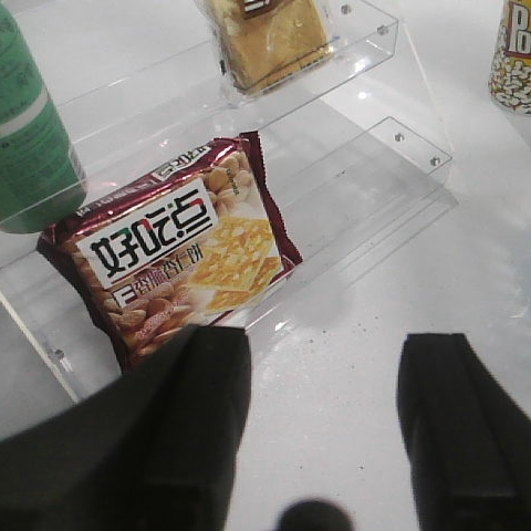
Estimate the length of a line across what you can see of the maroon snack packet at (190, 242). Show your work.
Actual size: about 13.5 cm
Edges: (82, 298), (273, 201)
Size in the image = sqrt((273 - 82)^2 + (298 - 201)^2) = 214 px
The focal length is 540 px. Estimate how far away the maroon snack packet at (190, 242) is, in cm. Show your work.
Depth = focal length * actual size / size in the image = 540 * 13.5 / 214 = 34.1 cm
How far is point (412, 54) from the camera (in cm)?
63.2
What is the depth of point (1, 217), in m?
0.316
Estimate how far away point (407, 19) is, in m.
0.679
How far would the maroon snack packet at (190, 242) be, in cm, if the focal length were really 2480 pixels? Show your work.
Depth = focal length * actual size / size in the image = 2480 * 13.5 / 214 = 156.4 cm
